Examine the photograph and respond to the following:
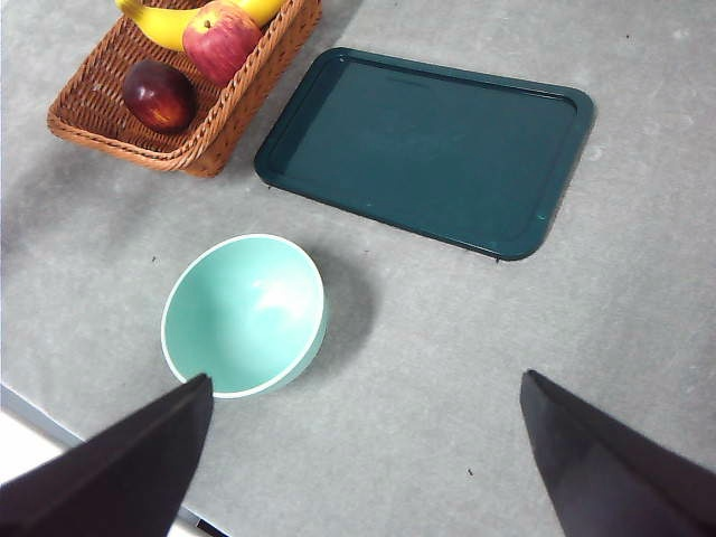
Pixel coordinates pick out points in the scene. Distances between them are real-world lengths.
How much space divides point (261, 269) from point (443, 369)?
16.1 centimetres

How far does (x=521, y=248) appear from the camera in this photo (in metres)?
0.372

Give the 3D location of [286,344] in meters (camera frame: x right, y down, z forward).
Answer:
(-0.061, 0.059, 0.386)

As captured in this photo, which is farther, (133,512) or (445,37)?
(445,37)

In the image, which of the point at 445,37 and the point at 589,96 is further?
the point at 445,37

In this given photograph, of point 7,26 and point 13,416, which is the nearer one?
point 13,416

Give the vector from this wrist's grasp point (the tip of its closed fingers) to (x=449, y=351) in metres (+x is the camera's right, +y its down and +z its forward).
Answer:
(0.058, 0.031, 0.236)

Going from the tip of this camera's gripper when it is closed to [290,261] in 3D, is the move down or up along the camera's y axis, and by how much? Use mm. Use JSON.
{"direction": "up", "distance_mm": 34}

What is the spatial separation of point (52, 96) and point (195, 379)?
24.66 inches

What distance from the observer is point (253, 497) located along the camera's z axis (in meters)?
0.348

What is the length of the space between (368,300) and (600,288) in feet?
0.545

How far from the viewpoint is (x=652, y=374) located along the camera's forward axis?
12.71 inches

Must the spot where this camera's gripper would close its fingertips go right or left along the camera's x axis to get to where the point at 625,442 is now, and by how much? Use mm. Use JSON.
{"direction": "right", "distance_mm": 43}

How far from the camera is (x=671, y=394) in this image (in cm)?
31.5

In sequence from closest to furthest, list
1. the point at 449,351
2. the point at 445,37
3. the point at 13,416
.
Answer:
the point at 449,351, the point at 13,416, the point at 445,37

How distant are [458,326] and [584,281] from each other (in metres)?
0.094

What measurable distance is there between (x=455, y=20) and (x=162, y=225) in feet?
1.129

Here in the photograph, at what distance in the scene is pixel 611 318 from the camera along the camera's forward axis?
1.126ft

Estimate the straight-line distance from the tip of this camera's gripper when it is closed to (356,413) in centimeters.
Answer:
24.4

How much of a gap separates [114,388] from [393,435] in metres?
0.232

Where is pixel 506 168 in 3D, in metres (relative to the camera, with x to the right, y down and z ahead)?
(0.112, -0.080, 0.408)

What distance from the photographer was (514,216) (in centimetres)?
38.7

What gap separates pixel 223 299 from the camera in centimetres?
39.7

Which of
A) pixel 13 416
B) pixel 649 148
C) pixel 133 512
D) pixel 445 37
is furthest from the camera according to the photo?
pixel 445 37

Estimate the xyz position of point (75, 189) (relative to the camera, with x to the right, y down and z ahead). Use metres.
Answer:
(-0.298, -0.079, 0.519)

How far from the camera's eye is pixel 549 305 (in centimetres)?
35.7

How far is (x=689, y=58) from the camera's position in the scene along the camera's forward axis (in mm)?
416
